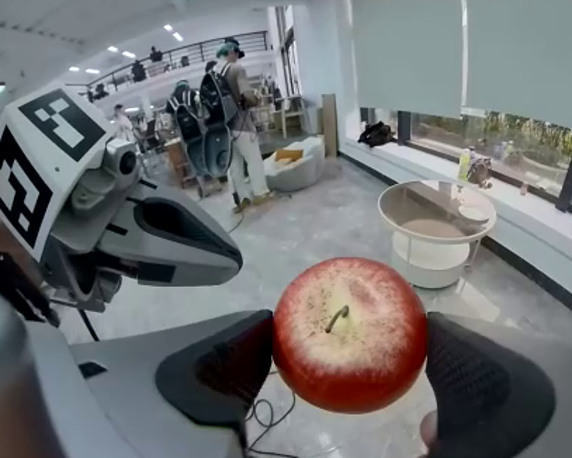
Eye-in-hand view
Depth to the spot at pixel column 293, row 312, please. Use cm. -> The spot at pixel column 293, row 312 sits about 9.3 cm away.
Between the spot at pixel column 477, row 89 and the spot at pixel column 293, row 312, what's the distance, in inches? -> ~76.5 in
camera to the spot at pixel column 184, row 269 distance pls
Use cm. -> 16.0 cm or so.
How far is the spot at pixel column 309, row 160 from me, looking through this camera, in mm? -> I'd estimate 2577 mm.
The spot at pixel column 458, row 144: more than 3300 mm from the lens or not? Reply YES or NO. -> NO
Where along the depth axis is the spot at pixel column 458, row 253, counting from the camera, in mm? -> The depth is 977 mm.
